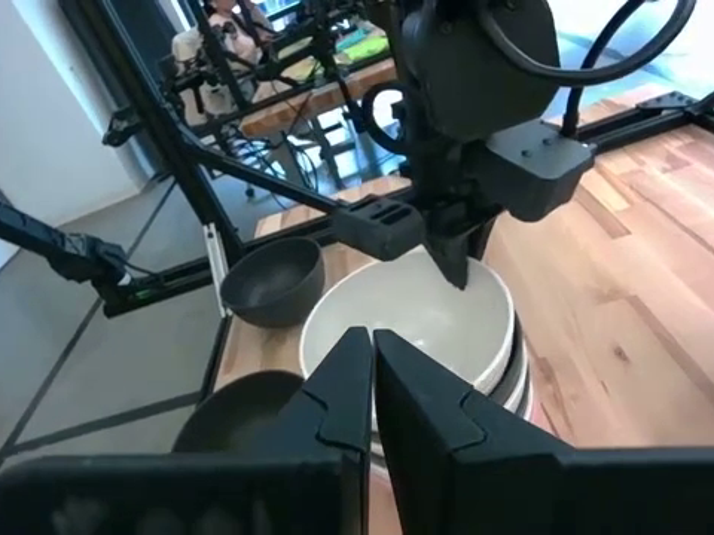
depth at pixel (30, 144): 3.9 m
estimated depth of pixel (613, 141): 0.7 m
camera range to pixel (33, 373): 2.7 m
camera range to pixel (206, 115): 2.0 m
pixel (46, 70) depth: 3.7 m
